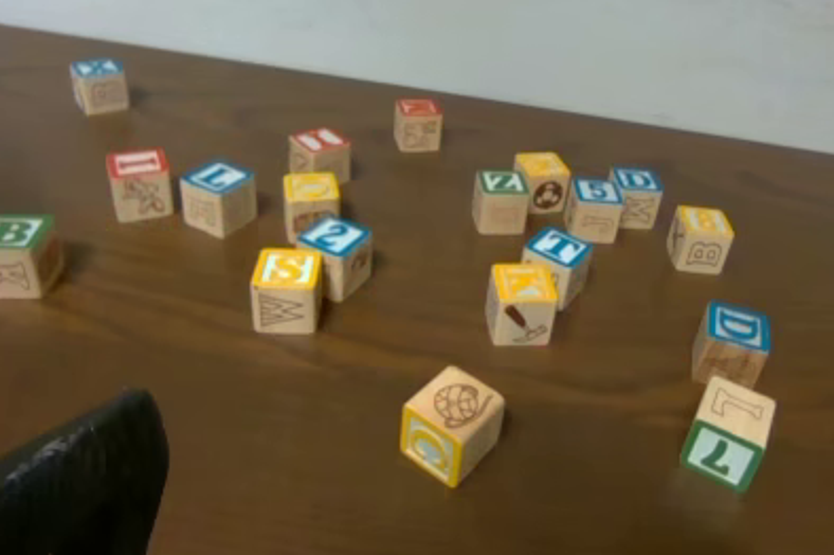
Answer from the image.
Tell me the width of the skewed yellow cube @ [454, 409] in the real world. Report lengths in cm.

3.7 centimetres

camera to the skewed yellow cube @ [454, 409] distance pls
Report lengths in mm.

271 millimetres

